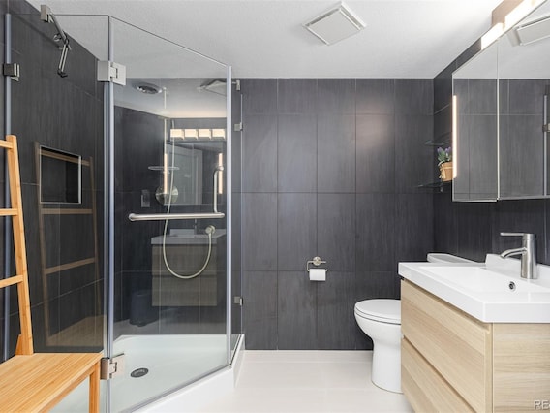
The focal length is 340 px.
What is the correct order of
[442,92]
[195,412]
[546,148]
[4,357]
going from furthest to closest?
1. [442,92]
2. [195,412]
3. [4,357]
4. [546,148]

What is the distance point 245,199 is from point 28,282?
5.01 ft

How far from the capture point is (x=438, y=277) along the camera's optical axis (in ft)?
5.11

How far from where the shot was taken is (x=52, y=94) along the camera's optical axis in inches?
68.4

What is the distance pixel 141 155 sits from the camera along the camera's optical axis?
1.82m

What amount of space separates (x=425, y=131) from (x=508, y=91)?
1.17m

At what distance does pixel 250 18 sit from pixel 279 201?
53.1 inches

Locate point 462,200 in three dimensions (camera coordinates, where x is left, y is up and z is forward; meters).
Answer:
(-1.14, 0.04, 2.01)

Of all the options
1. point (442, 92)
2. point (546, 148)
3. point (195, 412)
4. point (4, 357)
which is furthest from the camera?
point (442, 92)

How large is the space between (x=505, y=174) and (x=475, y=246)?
0.69m

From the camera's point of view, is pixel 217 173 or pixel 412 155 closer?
pixel 217 173

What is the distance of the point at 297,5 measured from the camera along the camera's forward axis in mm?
1754

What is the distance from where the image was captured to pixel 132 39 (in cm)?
176

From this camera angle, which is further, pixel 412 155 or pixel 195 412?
pixel 412 155

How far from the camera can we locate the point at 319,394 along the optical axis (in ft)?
6.98

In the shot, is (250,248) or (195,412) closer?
(195,412)

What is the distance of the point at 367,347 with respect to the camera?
273 cm

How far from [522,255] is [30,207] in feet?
7.76

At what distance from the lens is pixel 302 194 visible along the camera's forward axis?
2769 mm

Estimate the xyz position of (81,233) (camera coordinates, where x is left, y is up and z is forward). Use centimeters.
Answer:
(97, -13, 173)

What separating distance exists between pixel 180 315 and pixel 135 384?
0.41m

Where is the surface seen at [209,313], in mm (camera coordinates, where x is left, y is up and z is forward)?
(415, -682, 2166)

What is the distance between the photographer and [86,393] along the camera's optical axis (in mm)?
1722
